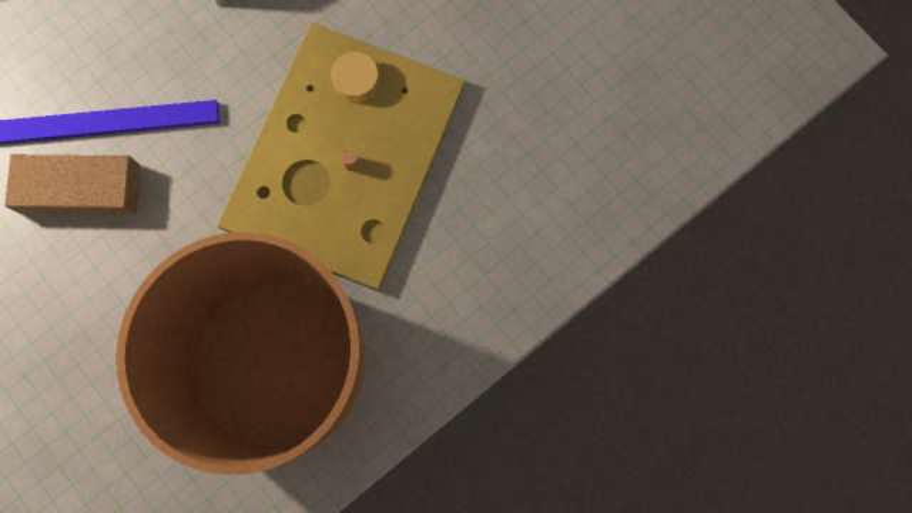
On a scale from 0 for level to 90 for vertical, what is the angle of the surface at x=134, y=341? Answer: 88 degrees
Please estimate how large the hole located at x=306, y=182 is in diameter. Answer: 31 mm
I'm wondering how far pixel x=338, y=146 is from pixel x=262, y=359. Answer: 145 mm
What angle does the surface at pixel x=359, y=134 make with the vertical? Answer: 90 degrees
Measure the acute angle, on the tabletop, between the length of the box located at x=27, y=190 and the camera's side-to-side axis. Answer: 1 degree
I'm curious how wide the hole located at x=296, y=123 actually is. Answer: 13 mm
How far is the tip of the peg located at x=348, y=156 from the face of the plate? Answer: 15 mm
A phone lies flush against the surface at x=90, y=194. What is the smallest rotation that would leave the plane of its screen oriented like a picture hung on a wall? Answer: 90 degrees
